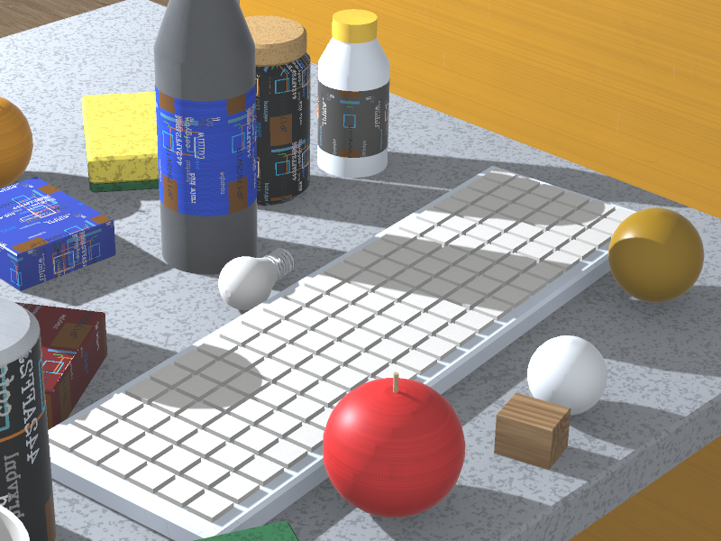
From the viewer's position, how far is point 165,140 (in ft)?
3.50

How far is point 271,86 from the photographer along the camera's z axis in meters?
1.14

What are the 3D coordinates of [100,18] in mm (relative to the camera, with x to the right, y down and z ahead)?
(-217, -210, 1488)

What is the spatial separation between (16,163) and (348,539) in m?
0.43

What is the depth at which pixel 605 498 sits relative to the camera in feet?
3.04

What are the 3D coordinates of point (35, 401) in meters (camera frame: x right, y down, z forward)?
(-0.146, 0.059, 0.802)

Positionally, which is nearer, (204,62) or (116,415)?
(116,415)

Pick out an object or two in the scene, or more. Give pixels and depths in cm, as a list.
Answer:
- bulb (253, 278): 104.1 cm
- keyboard (324, 340): 99.7 cm

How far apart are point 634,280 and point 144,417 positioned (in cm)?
30.8

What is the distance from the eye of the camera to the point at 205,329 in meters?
1.04

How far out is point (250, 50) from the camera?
105.0cm

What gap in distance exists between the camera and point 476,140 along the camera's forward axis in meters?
1.28

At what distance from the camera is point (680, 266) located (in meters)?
1.04

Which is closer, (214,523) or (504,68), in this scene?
(214,523)

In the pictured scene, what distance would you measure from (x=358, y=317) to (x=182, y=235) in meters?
0.14

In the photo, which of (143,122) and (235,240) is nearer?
(235,240)

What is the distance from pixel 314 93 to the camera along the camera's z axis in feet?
4.44

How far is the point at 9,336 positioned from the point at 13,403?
0.03 m
